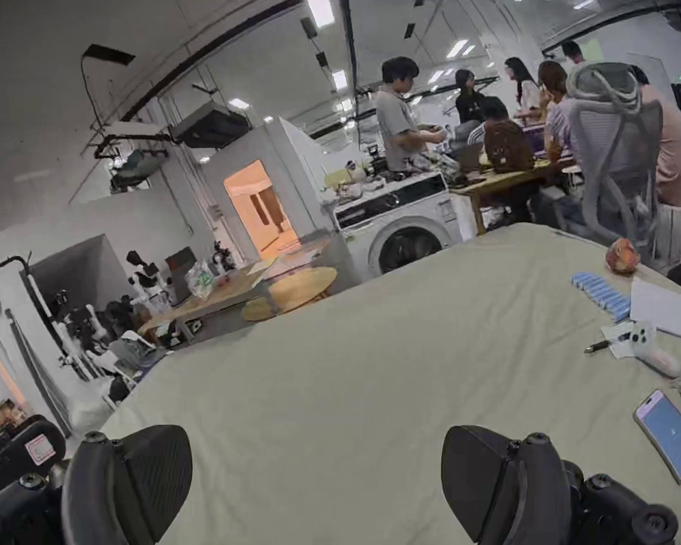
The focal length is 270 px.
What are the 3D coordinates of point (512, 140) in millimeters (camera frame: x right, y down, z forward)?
(840, -658, 1052)

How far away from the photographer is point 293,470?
1.218 feet

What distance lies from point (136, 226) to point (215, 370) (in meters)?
5.200

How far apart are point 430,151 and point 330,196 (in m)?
5.055

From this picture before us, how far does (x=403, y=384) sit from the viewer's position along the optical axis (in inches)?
19.09

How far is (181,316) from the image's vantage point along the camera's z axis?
1.285m

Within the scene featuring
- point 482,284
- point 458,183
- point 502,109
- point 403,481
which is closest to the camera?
point 403,481

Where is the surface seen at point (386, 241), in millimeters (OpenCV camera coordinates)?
(232, -157, 1345)

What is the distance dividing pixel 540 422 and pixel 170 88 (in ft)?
24.720

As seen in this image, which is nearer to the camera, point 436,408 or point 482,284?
point 436,408

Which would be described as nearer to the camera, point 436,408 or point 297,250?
point 436,408

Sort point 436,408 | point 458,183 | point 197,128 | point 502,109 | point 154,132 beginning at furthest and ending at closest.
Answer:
point 197,128 > point 154,132 > point 502,109 > point 458,183 > point 436,408

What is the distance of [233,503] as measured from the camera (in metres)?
0.324

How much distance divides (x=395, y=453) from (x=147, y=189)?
261.90 inches

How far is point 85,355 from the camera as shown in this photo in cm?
201.8

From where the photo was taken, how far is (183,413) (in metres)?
0.653

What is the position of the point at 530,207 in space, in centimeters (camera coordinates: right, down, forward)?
(110.1, -40.1, 129.7)

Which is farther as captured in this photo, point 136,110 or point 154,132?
point 154,132

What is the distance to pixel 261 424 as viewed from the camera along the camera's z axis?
515 millimetres

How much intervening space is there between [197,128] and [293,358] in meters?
5.248

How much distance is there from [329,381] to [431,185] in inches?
41.06

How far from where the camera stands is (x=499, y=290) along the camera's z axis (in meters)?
0.630

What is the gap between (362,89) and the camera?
6.752m
